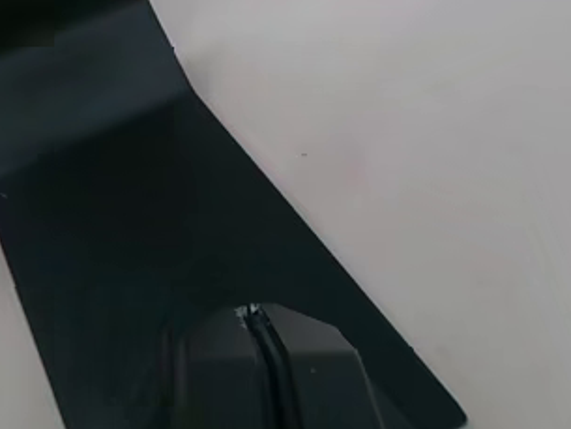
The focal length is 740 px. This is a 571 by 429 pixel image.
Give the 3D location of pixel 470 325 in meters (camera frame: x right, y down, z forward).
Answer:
(0.031, 0.019, 0.127)

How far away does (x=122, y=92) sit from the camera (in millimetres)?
155

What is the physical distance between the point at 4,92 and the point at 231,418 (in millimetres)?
106

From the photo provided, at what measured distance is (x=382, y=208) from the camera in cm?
14.6

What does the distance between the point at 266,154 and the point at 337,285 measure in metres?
0.040

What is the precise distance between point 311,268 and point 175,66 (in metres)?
0.060

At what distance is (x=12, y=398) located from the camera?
11.9 centimetres

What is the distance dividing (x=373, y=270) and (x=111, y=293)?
0.047 m

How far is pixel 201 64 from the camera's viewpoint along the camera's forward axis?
0.585 feet

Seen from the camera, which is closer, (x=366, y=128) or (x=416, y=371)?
(x=416, y=371)

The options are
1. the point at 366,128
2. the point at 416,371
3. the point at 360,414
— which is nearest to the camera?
the point at 360,414

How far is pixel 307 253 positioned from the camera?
13.2 centimetres

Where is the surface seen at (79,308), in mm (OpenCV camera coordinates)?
(-36, 16, 123)

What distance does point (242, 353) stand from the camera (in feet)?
0.240

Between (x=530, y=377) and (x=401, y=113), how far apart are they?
0.214ft

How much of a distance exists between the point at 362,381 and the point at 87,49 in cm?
10.8

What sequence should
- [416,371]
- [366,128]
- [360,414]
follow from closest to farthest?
[360,414]
[416,371]
[366,128]

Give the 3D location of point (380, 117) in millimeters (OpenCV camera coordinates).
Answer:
(20, -21, 163)

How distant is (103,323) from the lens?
0.121 m

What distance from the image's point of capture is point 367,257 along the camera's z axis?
0.138 m

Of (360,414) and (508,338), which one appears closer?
(360,414)

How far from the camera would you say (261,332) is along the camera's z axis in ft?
0.267
